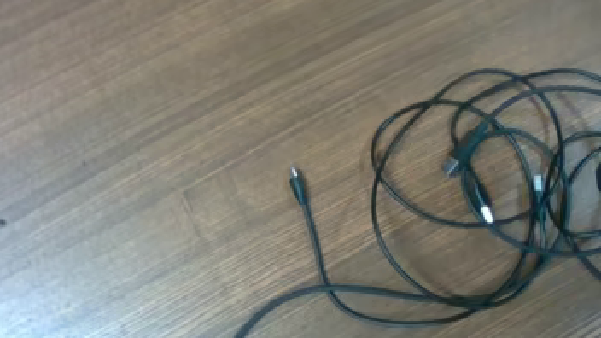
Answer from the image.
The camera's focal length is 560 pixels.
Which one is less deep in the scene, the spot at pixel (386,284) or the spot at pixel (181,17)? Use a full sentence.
Measured from the camera, the closer of the spot at pixel (386,284) and the spot at pixel (181,17) is the spot at pixel (386,284).

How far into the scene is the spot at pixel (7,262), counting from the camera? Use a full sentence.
In this image, the depth of the spot at pixel (7,262) is roughly 17 inches.

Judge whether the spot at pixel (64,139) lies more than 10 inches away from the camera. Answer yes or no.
yes

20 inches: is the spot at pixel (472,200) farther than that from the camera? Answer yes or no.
no

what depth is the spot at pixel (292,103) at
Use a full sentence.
By my estimate, the spot at pixel (292,103) is 18 inches from the camera.

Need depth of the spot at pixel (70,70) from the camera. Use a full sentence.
Along the camera's viewing axis, the spot at pixel (70,70) is 18 inches out.

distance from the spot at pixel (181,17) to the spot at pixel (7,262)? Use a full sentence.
The actual distance between the spot at pixel (181,17) and the spot at pixel (7,262) is close to 9 inches.

